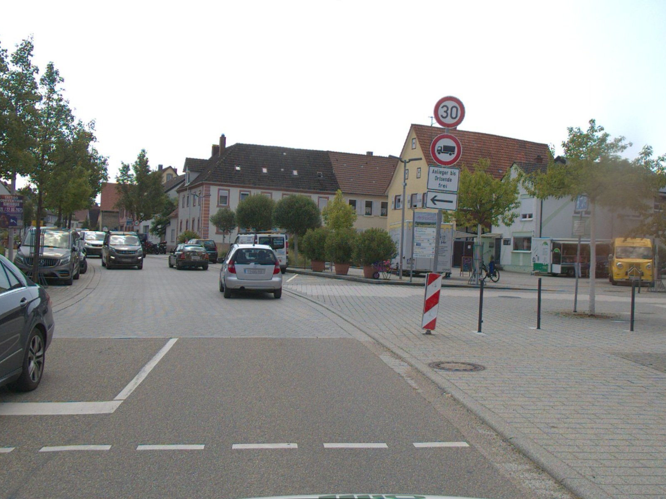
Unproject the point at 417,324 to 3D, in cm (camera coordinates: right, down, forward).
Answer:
(176, 149, 1403)

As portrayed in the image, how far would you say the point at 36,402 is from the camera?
6470mm

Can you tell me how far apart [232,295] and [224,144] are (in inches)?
2265

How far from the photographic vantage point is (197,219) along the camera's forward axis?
71.4 meters

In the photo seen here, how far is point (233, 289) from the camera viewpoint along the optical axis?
19898 mm

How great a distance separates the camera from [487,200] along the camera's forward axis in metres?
29.2

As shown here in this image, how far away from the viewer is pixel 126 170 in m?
69.1

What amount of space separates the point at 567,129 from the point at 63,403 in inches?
563

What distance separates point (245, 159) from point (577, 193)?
2313 inches

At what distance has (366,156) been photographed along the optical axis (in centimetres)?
7927

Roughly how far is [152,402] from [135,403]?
0.16m

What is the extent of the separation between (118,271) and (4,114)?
68.0ft

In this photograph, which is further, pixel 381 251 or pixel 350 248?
pixel 350 248

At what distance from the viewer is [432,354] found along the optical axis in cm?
979

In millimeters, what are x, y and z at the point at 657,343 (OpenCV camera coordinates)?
(5628, 1548, 11636)

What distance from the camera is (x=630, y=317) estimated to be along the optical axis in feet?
56.7

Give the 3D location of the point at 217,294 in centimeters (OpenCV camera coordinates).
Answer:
(-377, 138, 2186)

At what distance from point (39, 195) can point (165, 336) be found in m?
12.6

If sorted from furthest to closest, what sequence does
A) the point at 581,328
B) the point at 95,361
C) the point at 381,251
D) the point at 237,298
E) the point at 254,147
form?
the point at 254,147 → the point at 381,251 → the point at 237,298 → the point at 581,328 → the point at 95,361

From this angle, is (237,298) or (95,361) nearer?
(95,361)

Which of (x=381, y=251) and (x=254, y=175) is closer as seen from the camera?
(x=381, y=251)

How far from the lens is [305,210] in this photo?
133ft

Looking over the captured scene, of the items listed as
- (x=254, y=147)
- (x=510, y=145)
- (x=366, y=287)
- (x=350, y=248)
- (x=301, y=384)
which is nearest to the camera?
(x=301, y=384)
